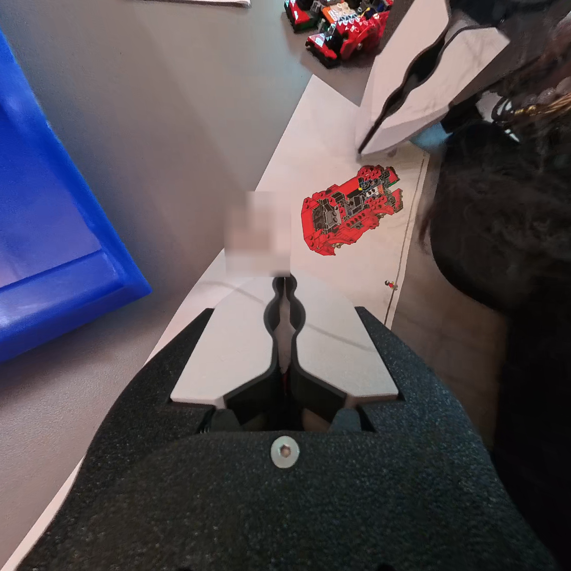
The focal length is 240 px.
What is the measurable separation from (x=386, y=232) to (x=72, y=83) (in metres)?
0.226

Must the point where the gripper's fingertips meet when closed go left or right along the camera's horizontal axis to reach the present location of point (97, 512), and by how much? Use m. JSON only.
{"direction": "left", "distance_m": 0.033}

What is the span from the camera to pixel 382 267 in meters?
0.182

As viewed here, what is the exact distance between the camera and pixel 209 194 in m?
0.154

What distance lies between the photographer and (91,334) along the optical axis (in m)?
0.120

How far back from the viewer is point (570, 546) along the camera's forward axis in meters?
0.137

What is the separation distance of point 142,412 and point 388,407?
0.206ft

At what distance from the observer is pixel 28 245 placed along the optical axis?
119 mm

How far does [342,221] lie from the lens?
0.590 feet

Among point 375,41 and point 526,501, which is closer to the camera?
point 526,501

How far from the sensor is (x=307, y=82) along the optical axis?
0.198 meters

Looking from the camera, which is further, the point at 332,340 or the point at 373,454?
the point at 332,340

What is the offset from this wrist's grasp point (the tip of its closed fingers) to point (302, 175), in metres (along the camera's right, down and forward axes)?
(0.013, -0.073, 0.034)

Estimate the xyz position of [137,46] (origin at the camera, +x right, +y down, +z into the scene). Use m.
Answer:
(-0.098, -0.159, 0.160)

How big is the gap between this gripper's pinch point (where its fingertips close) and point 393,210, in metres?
0.116

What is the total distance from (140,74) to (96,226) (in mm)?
143

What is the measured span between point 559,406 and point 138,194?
1.005ft

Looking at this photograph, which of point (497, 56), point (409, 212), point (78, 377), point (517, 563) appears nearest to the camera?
point (517, 563)

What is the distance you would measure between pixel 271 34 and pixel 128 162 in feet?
0.545

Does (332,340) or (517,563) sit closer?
(517,563)

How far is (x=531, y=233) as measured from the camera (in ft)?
0.711

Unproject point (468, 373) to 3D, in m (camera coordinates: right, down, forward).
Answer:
(0.142, 0.069, 0.186)

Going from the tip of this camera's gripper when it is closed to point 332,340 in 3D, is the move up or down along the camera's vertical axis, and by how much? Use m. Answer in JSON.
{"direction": "down", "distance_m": 0.027}

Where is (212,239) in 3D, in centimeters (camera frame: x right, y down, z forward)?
(-4.5, -2.8, 14.8)

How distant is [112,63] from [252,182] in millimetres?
112

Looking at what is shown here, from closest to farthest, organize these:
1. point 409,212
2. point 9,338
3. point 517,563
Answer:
point 517,563, point 9,338, point 409,212

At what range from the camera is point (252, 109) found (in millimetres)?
177
